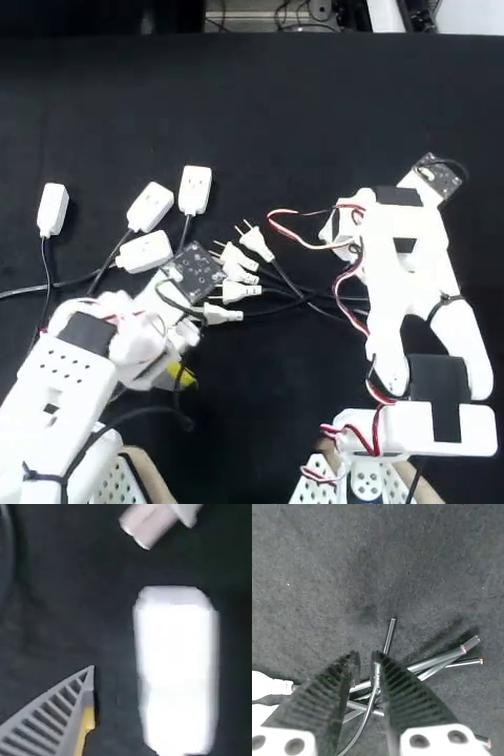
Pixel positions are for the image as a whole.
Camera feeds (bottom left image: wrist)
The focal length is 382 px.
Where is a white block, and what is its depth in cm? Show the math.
Position in the image: (176, 667)
Edges: (138, 674), (218, 674)
Apparent span = 218 − 138 = 80 px
True span ≈ 3.1 cm
Distance = focal length × true span ÷ apparent span = 382 × 3.1 ÷ 80 = 14.8 cm
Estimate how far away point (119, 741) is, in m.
0.159
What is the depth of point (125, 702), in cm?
15.6
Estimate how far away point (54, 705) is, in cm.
10.9
